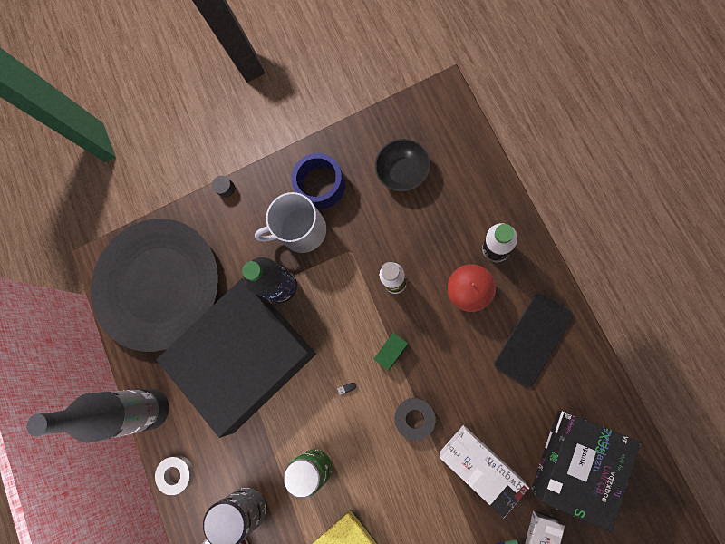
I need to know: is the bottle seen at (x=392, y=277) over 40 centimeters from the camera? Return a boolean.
true

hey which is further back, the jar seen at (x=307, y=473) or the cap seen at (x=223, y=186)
cap

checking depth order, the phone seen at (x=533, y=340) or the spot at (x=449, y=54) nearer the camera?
phone seen at (x=533, y=340)

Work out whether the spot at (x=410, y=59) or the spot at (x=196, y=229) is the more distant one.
spot at (x=410, y=59)

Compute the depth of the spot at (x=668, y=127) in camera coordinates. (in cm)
188.9

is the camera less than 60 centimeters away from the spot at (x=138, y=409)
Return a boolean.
false

